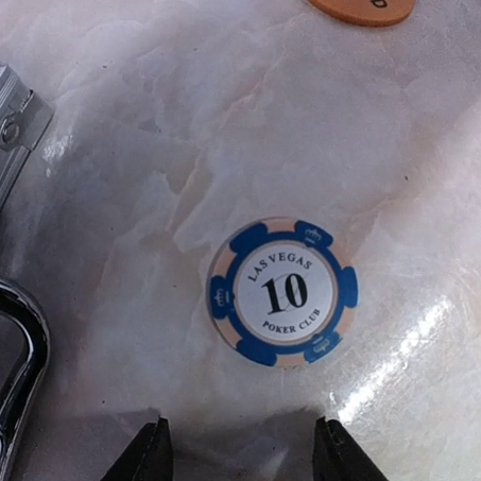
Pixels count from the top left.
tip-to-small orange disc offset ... Right by 3.7 cm; up by 11.4 cm; forward by 7.1 cm.
